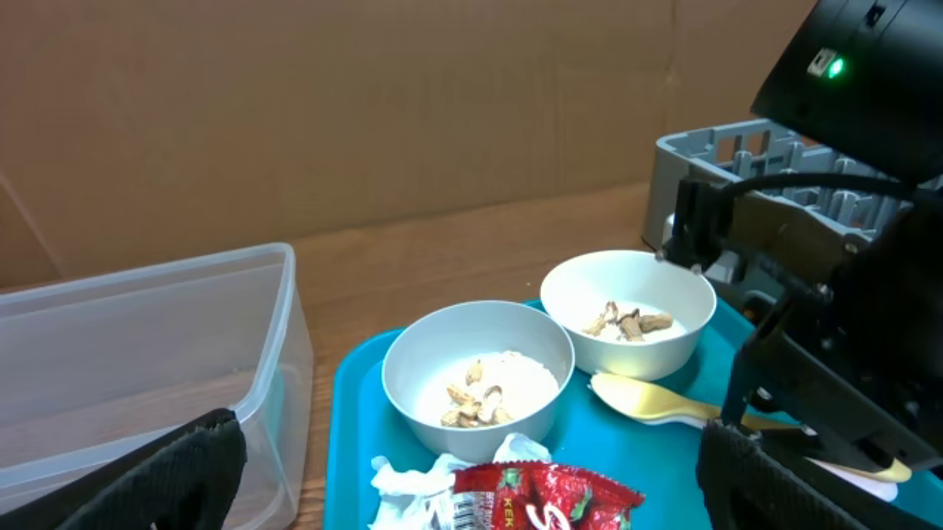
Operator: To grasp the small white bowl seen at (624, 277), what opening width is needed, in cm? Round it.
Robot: 12 cm
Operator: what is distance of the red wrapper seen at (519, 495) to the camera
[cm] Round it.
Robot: 19 cm
